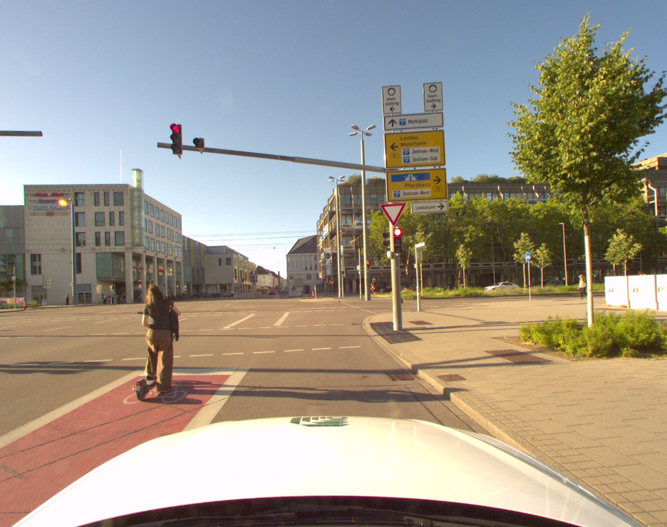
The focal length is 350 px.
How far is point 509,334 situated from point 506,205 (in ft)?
194

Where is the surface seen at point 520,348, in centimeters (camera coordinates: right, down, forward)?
(385, 175, 734)

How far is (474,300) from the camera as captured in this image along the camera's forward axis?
1038 inches

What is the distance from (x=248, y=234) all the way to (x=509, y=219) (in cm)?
5107

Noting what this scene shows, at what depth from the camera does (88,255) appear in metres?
58.9

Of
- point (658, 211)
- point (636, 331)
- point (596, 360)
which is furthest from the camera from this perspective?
point (658, 211)

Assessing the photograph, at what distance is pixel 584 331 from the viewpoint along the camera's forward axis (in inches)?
254

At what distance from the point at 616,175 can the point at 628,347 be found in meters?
3.40

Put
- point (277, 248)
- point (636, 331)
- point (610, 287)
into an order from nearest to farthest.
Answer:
point (636, 331) < point (610, 287) < point (277, 248)

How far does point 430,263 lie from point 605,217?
2996 centimetres

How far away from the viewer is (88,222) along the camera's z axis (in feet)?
195

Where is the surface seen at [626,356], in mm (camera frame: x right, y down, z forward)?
(4974, 1576, 6133)

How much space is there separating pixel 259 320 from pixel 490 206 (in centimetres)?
5121

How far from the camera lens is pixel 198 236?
109 ft

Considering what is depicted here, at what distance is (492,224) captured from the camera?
59.8 m

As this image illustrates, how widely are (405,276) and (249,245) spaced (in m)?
44.7

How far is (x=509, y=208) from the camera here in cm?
5898

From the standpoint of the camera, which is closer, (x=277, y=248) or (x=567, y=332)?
(x=567, y=332)

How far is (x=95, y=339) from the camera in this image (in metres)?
10.2

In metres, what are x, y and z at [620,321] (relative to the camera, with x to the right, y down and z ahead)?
(5.35, 1.10, 6.78)

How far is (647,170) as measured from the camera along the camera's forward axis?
7.36 meters

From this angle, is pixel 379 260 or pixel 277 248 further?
pixel 379 260

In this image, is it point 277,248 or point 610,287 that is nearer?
point 610,287
